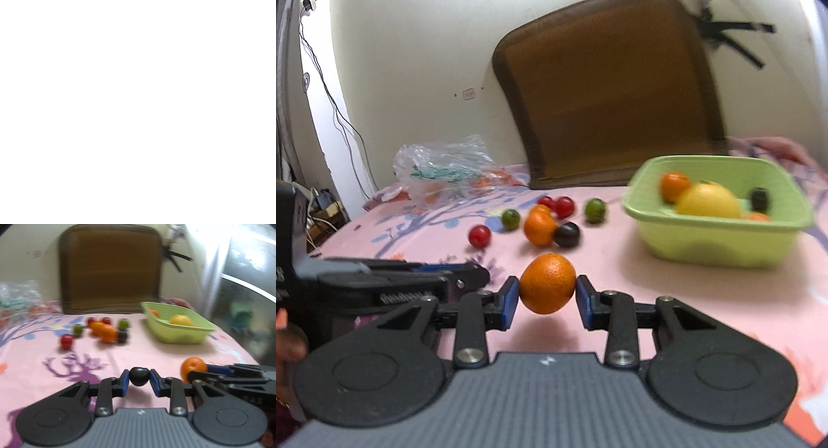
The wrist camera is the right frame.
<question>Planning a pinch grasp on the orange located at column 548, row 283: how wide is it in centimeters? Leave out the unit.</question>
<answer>4</answer>
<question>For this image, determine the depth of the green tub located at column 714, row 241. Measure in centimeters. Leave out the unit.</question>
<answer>16</answer>
